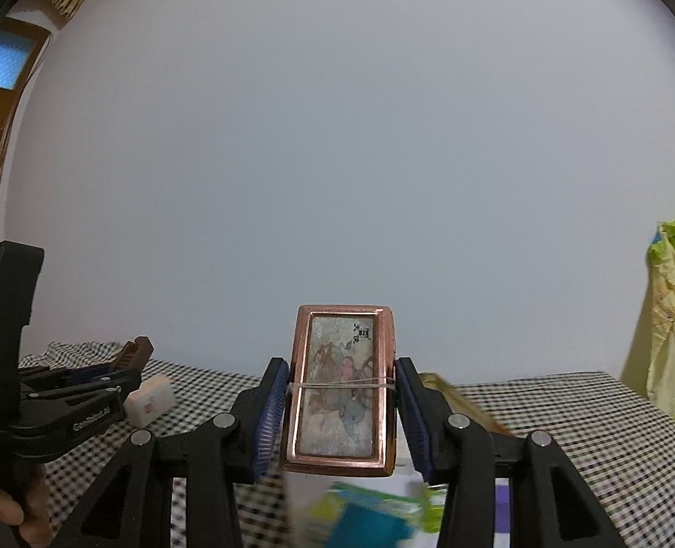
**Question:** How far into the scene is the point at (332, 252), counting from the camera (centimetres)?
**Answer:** 40.5

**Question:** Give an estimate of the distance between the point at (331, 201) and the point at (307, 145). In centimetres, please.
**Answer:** 9.1

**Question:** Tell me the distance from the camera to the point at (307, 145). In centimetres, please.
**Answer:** 38.9

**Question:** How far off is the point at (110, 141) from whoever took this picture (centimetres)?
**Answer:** 43.1

